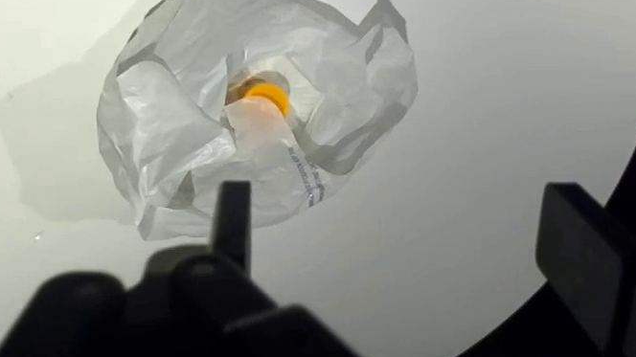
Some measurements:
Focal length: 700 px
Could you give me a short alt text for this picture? A rumpled white plastic bag with a round orange item in it lies on a pale surface in front of black gripper parts.
For the log: distance between the orange container located at (x=268, y=93) and the spot at (x=376, y=272)? Round it. Approximately 0.39m.
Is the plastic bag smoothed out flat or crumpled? The plastic bag is crumpled.
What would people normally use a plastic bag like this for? It is normally used for carrying or holding things.
Please tell me the depth of the orange container located at (x=268, y=93) as seen from the camera. Round it. Depth: 0.73m.
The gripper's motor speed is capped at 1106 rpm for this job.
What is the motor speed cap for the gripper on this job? 1106 rpm
